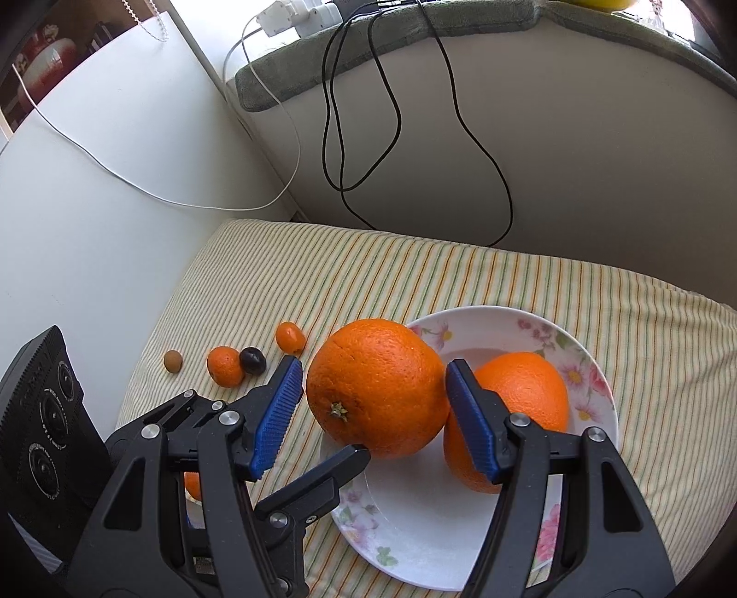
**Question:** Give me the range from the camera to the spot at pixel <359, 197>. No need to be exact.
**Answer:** 45cm

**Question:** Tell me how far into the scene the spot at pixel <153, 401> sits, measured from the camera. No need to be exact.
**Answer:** 27cm

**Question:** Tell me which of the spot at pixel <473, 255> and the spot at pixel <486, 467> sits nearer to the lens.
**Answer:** The spot at pixel <486, 467>

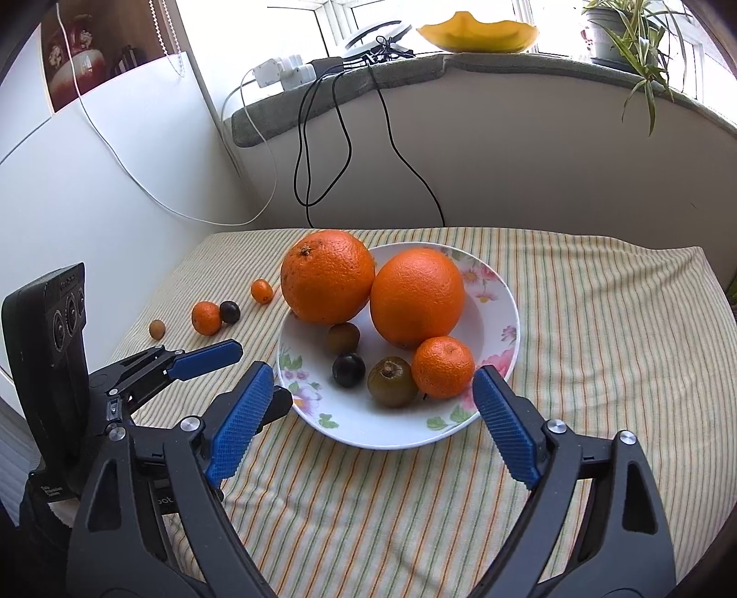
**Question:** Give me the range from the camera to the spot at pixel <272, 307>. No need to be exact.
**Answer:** 29cm

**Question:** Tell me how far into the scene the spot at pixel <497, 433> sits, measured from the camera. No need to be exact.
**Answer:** 8cm

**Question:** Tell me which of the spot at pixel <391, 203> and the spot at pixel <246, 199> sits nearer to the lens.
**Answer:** The spot at pixel <391, 203>

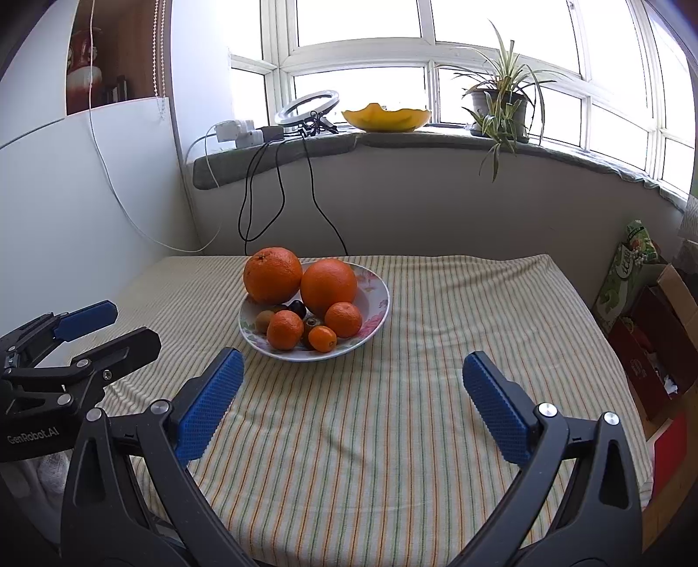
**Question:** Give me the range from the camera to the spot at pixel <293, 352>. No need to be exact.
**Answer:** 25cm

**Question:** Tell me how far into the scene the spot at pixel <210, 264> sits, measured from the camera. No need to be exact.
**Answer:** 47cm

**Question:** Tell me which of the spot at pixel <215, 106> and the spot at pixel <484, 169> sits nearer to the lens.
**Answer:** The spot at pixel <484, 169>

